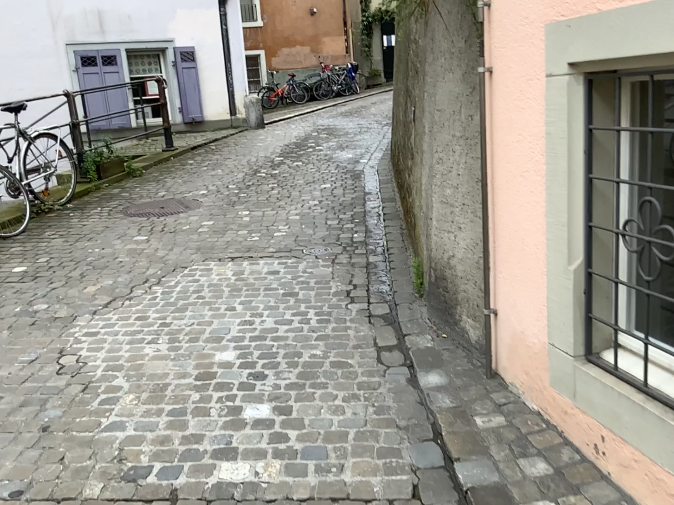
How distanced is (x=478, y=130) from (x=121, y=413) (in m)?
1.93

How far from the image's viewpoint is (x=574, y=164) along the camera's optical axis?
7.39 feet

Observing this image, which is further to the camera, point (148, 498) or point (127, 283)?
point (127, 283)

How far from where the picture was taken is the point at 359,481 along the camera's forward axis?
242 cm

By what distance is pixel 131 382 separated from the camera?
3.20m

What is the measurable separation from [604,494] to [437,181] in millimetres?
1919

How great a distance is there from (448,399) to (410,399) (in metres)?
0.16

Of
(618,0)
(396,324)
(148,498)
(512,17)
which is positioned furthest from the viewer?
(396,324)

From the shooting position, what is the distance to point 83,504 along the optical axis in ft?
7.68

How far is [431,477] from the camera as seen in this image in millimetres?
2422

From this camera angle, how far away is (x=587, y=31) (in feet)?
6.92

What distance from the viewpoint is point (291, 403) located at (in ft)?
9.69

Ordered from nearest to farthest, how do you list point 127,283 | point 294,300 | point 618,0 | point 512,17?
point 618,0 → point 512,17 → point 294,300 → point 127,283

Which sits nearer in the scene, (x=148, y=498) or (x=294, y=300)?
(x=148, y=498)

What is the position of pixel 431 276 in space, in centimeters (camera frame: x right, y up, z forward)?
(54, -14, 416)

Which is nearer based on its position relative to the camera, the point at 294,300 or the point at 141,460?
the point at 141,460

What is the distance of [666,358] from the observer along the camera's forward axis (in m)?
2.20

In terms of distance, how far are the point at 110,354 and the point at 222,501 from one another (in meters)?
1.40

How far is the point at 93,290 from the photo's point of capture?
14.8 feet

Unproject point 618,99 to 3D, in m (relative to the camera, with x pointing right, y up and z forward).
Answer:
(0.85, 0.46, 2.22)

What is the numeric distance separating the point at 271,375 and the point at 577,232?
1.52 meters

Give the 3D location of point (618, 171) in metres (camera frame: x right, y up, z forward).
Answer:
(0.86, 0.25, 2.25)

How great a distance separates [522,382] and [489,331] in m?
0.35
